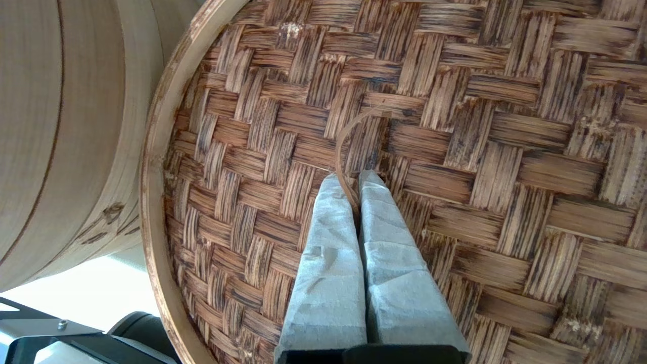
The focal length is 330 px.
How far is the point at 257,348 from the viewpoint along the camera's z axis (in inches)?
7.07

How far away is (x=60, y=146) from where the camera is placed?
0.146m

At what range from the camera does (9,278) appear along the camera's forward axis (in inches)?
6.45

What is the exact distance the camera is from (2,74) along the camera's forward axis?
12.1 cm

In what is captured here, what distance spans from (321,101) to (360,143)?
0.094ft

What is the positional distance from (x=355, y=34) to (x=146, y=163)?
0.459ft

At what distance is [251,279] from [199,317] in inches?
1.86

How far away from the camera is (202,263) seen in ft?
0.622

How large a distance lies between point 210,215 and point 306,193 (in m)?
0.063

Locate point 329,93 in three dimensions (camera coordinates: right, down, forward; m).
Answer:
(0.002, -0.042, 0.152)

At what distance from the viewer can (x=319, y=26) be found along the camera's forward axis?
15.3 cm

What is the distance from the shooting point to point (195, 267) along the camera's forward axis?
192mm

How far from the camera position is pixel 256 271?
0.575 feet

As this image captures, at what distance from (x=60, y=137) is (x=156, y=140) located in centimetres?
5.2

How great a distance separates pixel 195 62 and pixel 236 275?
0.122 metres

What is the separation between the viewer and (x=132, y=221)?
0.215 metres

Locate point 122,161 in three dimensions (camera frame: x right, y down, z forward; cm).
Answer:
(-11.4, -1.2, 18.1)

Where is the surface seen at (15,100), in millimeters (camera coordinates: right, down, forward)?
(-121, -32, 126)
